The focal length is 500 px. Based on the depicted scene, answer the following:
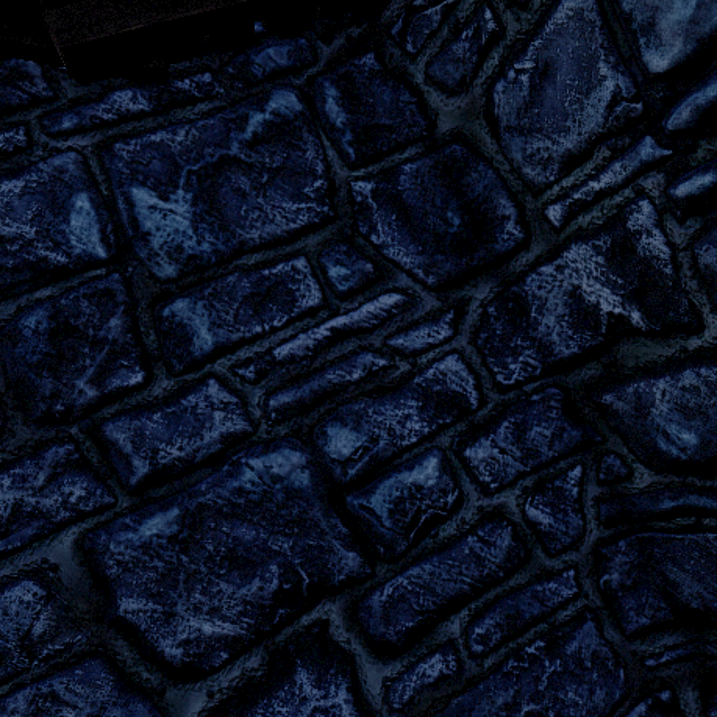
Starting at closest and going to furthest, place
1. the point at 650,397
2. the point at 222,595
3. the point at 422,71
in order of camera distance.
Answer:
the point at 222,595 < the point at 650,397 < the point at 422,71

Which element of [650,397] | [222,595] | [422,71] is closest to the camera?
[222,595]

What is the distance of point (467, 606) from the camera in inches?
98.4

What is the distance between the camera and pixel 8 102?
241cm

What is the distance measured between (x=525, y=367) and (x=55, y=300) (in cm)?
238

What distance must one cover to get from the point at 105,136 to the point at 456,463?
7.98 feet

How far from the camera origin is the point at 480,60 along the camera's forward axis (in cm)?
245

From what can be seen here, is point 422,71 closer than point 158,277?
No

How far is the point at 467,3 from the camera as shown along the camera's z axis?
2381 millimetres

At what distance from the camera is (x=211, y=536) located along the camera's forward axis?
2262 millimetres

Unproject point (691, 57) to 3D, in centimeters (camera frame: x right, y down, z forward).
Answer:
(106, -96, 168)

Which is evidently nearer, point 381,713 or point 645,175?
point 645,175

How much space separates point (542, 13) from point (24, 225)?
95.6 inches

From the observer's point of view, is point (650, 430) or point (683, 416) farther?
point (650, 430)

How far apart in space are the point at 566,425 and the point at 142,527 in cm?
220

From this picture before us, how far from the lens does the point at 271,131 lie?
2.72 metres

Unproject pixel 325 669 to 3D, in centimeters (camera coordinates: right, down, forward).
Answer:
(-16, 146, 228)

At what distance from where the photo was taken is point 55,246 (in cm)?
233

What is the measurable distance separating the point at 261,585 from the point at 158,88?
8.34 feet

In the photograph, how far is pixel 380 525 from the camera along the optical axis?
2.47 metres

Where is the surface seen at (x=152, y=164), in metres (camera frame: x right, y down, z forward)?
(-1.04, -0.97, 2.52)

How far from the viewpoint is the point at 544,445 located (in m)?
2.74

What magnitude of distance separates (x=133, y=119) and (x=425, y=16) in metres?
1.57
